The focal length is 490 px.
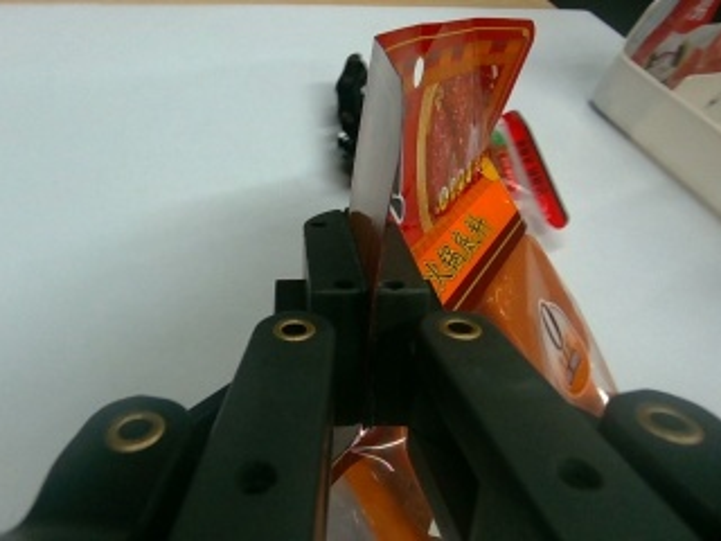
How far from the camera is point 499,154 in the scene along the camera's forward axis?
1.086 ft

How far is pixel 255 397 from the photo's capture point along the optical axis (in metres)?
0.062

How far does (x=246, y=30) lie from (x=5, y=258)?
0.247 metres

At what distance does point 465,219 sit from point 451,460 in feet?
0.383

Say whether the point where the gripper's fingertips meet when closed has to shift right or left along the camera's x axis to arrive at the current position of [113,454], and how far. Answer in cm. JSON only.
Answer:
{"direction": "left", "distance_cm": 2.3}

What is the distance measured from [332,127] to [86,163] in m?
0.153

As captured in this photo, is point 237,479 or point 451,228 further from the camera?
point 451,228

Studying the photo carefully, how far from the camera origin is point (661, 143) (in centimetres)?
44.2

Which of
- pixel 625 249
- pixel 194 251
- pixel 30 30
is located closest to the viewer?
pixel 194 251

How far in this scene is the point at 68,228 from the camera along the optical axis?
20.5cm

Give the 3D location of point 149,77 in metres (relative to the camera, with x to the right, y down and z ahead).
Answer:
(-0.128, -0.117, 0.285)

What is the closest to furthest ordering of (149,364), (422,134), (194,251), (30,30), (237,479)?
(237,479)
(422,134)
(149,364)
(194,251)
(30,30)

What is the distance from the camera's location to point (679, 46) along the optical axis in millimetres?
433

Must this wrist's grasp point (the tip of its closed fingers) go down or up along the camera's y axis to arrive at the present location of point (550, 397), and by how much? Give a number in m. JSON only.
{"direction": "down", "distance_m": 0.020}

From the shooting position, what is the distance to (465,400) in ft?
0.203

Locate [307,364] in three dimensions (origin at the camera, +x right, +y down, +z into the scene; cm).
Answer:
(-0.8, 1.3, 6.9)

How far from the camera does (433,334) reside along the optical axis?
75 millimetres

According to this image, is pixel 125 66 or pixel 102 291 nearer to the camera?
pixel 102 291

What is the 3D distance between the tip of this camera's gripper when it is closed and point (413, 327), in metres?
0.031

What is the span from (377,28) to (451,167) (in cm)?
31.5

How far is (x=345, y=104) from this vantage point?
30.8cm

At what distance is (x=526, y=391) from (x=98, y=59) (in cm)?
31.2

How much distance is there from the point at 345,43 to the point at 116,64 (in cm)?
18.5

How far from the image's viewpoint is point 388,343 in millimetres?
84

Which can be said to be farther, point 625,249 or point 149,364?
point 625,249

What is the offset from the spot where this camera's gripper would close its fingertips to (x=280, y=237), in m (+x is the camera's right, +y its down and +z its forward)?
(-0.036, -0.012, 0.141)

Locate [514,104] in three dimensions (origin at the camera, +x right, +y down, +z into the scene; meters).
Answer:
(0.131, -0.143, 0.433)
